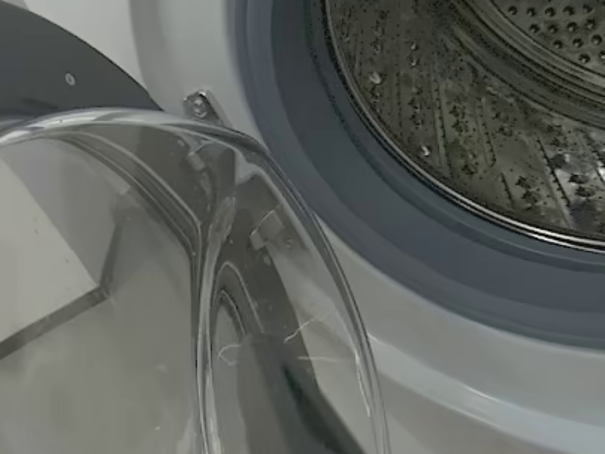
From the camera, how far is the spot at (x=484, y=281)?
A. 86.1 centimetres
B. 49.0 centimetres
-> B. 49.0 centimetres
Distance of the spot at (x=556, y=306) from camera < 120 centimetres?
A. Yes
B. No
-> A. Yes
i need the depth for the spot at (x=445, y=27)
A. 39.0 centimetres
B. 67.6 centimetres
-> B. 67.6 centimetres
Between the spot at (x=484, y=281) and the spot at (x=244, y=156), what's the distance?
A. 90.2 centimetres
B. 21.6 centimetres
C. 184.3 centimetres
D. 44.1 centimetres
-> B. 21.6 centimetres
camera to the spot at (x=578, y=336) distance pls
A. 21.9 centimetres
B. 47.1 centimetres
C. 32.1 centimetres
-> B. 47.1 centimetres
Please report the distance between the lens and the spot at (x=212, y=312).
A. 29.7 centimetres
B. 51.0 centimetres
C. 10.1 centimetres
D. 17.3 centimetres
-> A. 29.7 centimetres
